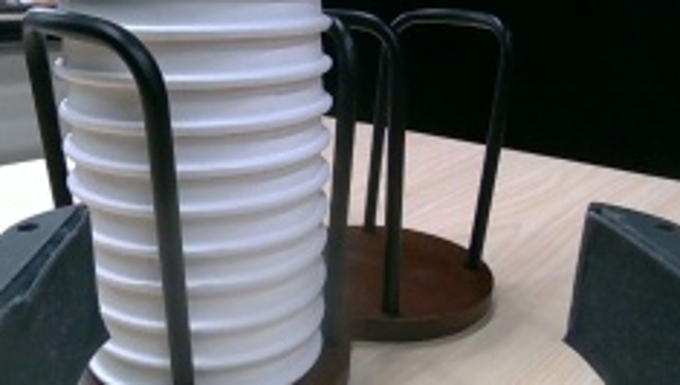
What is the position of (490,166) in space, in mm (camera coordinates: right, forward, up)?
(68, 297, 12)

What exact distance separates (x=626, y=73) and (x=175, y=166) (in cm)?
111.2

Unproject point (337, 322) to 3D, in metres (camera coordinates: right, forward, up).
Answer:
(-0.002, 0.235, -0.049)

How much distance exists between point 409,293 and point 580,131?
1017mm

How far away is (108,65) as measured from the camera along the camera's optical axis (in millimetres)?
163

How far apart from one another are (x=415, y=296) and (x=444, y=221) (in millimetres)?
137

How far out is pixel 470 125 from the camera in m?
1.354

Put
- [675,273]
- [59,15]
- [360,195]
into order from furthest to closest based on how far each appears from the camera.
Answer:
[360,195] > [59,15] > [675,273]

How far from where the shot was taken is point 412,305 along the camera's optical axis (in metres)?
0.272

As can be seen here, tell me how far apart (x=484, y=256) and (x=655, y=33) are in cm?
88.8

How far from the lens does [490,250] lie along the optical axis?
0.364 m

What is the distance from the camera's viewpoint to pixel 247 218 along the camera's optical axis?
180 millimetres

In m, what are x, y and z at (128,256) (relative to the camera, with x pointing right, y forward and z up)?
(-0.063, 0.181, -0.019)

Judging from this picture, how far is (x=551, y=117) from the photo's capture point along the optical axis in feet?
4.067

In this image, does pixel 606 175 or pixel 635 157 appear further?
pixel 635 157

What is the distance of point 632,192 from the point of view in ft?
1.592

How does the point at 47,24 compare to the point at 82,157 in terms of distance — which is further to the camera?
the point at 82,157

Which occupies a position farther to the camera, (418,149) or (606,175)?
(418,149)

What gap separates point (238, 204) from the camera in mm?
176

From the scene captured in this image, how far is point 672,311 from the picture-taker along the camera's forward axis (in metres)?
0.076

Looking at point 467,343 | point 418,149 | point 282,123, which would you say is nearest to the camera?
point 282,123

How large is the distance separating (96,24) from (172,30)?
18mm

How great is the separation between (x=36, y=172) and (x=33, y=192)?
5.5 cm
